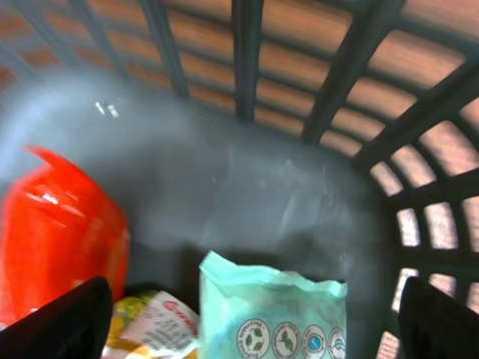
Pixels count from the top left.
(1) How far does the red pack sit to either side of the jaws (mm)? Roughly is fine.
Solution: Best guess: 70 millimeters left.
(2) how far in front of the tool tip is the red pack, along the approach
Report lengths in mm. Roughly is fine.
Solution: Looks like 30 millimeters.
